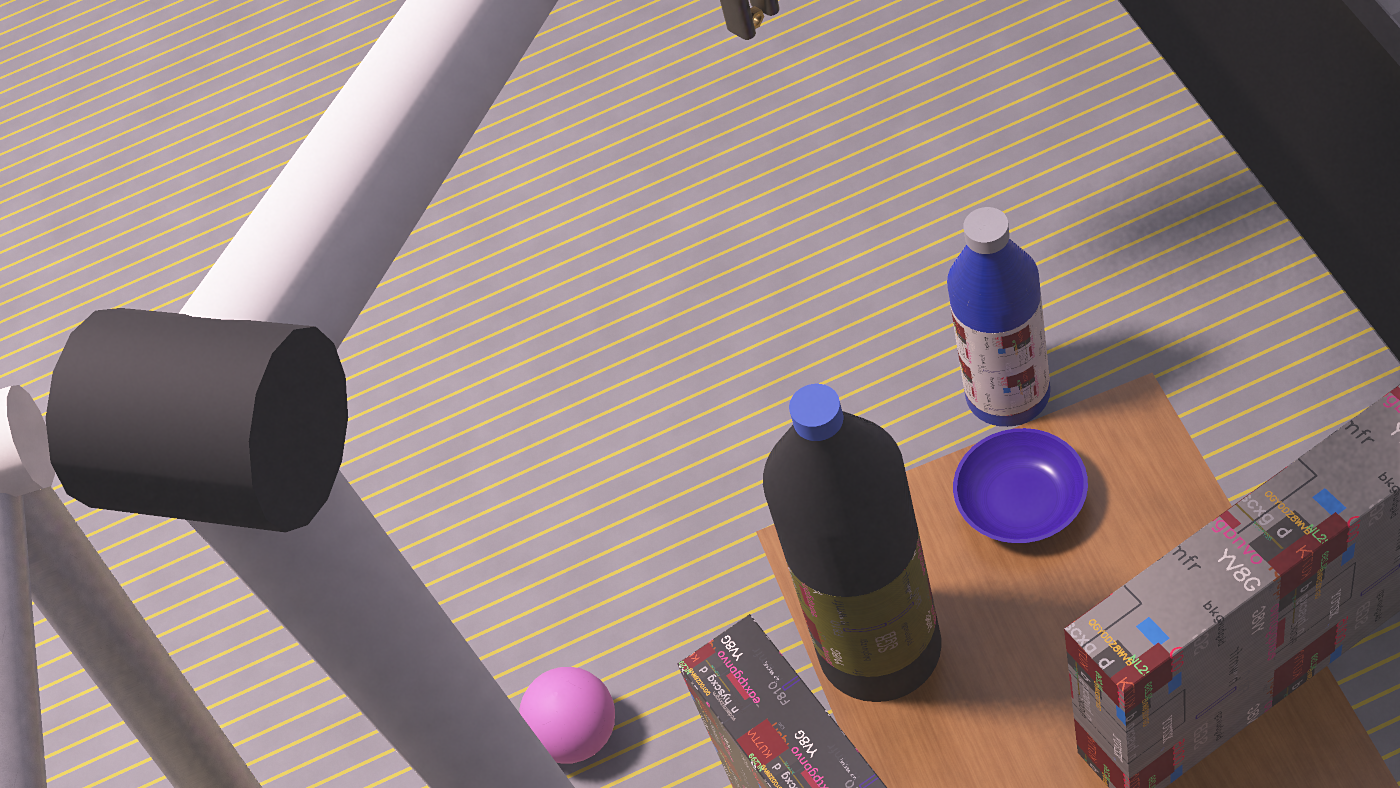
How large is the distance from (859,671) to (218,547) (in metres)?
0.71

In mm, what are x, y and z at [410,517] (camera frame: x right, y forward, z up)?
(-223, 1622, -95)

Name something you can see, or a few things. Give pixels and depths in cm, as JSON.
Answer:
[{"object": "bowl", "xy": [1020, 485], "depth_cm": 153.0}]

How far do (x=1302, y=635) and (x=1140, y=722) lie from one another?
0.14 meters

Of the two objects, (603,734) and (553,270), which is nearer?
(603,734)

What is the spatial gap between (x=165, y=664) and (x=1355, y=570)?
732 millimetres

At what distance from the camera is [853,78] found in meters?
1.78

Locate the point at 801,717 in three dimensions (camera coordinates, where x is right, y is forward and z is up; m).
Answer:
(0.056, 1.152, -0.177)

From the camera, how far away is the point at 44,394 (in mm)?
1763

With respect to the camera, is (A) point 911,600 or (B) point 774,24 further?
(B) point 774,24

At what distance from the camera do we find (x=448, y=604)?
5.159ft

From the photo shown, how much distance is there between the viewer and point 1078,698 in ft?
4.36

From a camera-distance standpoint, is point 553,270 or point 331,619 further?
point 553,270

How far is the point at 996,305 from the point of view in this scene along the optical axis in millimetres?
1444

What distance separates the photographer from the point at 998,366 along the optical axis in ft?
4.92

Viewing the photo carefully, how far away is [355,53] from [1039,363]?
2.442ft

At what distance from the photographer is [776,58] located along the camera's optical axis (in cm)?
181.4

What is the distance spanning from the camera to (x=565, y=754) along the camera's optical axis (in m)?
1.44
